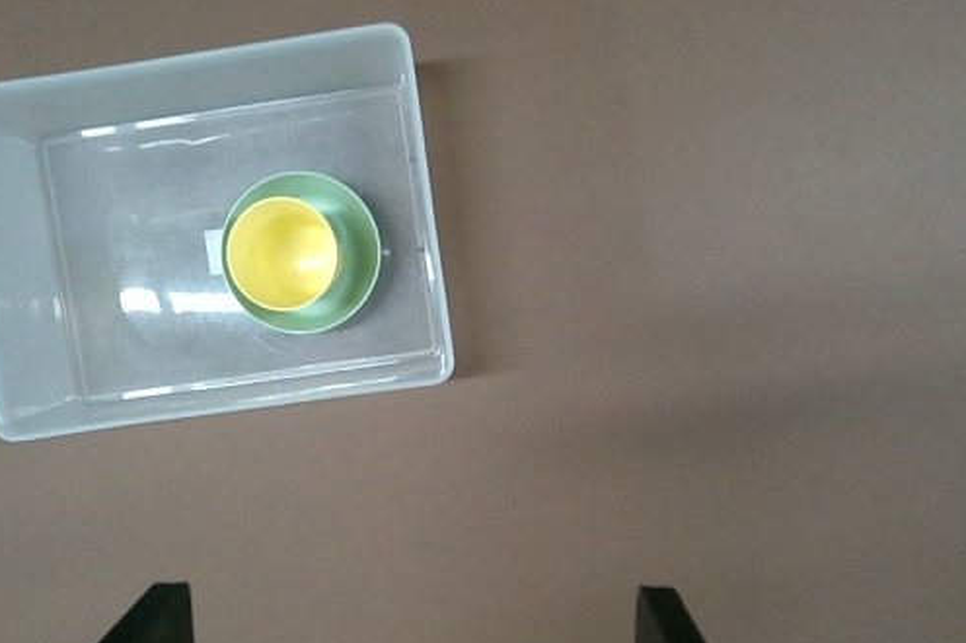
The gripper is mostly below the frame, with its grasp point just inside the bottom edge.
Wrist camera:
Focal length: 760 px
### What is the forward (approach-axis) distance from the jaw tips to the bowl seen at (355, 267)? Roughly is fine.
The bowl lies ahead of the gripper tips, along the gripper axis, by 0.40 m.

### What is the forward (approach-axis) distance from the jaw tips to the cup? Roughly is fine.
The cup lies ahead of the gripper tips, along the gripper axis, by 0.38 m.

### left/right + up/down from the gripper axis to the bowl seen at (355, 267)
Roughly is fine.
To line the gripper up with the bowl seen at (355, 267) in its own frame, it should move 0.07 m to the left and 0.09 m up.

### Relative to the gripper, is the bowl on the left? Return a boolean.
True

